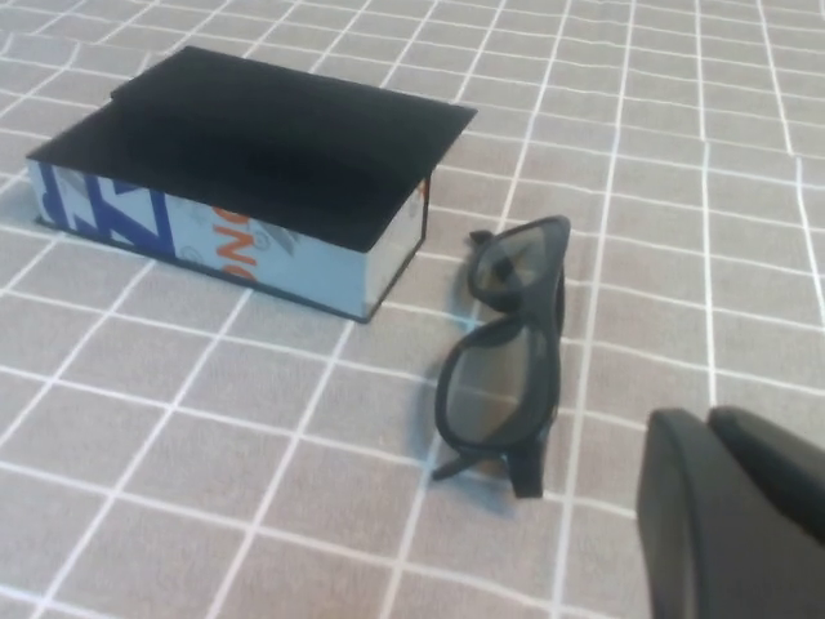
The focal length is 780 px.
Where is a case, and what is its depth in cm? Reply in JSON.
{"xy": [258, 143], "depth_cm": 36.3}
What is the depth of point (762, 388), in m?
0.312
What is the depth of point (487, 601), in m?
0.239
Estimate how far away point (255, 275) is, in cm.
33.9
